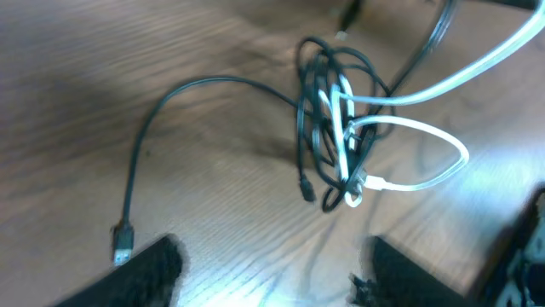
For the spot at pixel (447, 281) and the spot at pixel (436, 24), which is farther from the camera?
[a] the spot at pixel (447, 281)
[b] the spot at pixel (436, 24)
-> b
Please report the distance between the lens and the spot at pixel (441, 196).
[a] 12.0 cm
[b] 21.6 cm
[c] 38.9 cm
-> c
I'm trying to figure out how much farther back the spot at pixel (455, 155) is than the spot at pixel (529, 292). Any idea?
[a] 2.1 cm
[b] 14.1 cm
[c] 7.5 cm
[d] 4.0 cm
-> c
